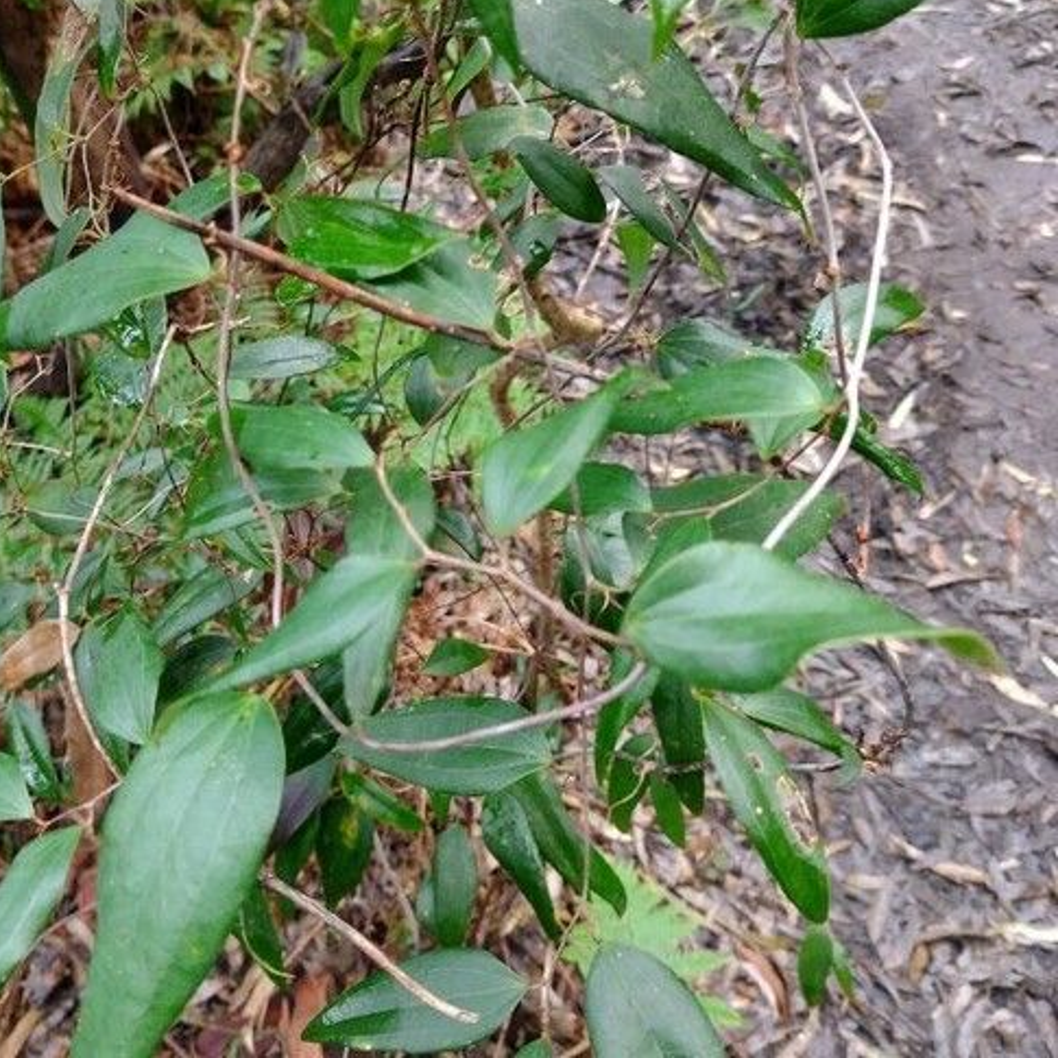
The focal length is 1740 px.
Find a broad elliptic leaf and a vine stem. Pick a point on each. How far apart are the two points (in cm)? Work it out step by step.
Broad elliptic leaf: at (760, 616), depth ≈ 37.0 cm
Vine stem: at (369, 950), depth ≈ 49.1 cm
Difference in the image plane ≈ 13.9 cm
Depth difference = 49.1 − 37.0 = 12.1 cm
Distance = √(difference in the image plane² + depth difference²) = √(13.9² + 12.1²) = 18.4 cm
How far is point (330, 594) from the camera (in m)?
0.42
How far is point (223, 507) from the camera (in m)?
0.51
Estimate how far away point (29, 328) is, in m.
0.50
